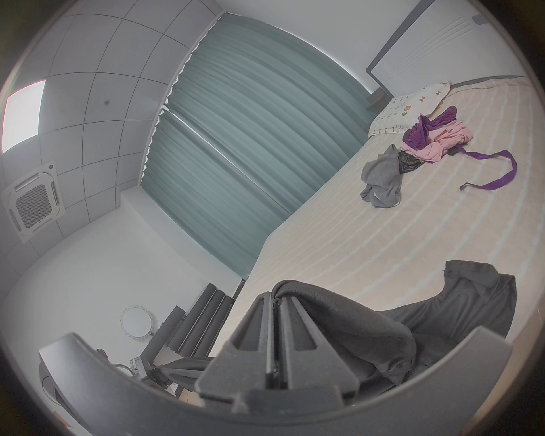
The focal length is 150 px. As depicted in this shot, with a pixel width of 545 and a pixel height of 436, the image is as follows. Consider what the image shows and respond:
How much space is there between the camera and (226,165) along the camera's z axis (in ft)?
5.931

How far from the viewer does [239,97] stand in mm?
1401

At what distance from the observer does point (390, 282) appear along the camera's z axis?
0.264 meters

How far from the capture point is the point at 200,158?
1.840 m

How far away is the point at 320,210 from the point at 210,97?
1902mm

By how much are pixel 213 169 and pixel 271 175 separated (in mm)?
807

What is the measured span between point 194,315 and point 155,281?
2.795 feet

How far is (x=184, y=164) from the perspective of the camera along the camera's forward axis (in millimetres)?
1933

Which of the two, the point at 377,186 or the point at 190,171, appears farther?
the point at 190,171

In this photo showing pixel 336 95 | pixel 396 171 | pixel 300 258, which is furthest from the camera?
pixel 336 95

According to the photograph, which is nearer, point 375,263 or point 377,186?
point 375,263

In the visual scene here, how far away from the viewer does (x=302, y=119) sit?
4.582 feet

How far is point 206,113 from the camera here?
61.02 inches

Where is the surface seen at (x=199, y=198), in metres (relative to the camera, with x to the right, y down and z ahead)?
(-1.112, -0.311, 2.126)

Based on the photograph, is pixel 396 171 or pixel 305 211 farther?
pixel 305 211

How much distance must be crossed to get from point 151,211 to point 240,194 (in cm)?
185.6

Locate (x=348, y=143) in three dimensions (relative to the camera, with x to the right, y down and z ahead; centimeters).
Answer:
(83.8, -81.9, 140.0)

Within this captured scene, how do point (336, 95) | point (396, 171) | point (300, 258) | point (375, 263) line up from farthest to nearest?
1. point (336, 95)
2. point (300, 258)
3. point (396, 171)
4. point (375, 263)

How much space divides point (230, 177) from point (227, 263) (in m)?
1.621

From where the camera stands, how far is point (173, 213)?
2413 millimetres

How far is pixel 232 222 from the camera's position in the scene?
2.185 meters

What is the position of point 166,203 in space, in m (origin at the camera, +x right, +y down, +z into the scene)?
(-1.956, -0.268, 2.366)

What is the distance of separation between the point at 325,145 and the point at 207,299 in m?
2.717
